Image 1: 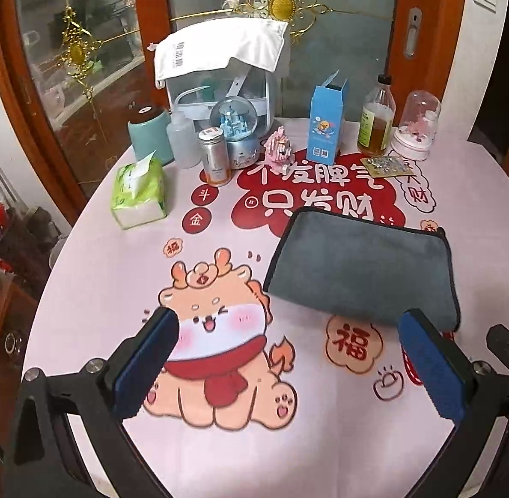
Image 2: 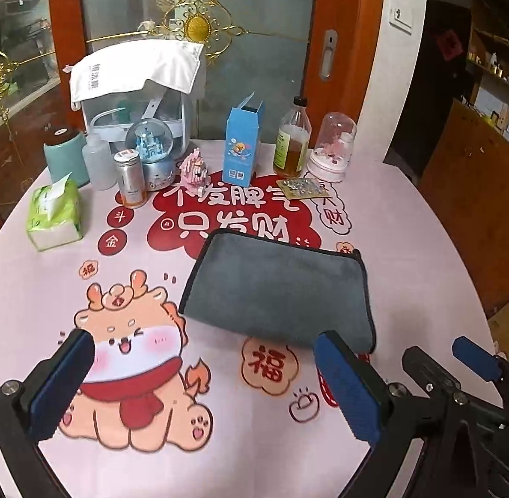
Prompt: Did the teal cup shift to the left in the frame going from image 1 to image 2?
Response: Yes.

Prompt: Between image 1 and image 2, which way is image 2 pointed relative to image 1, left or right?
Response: Right.

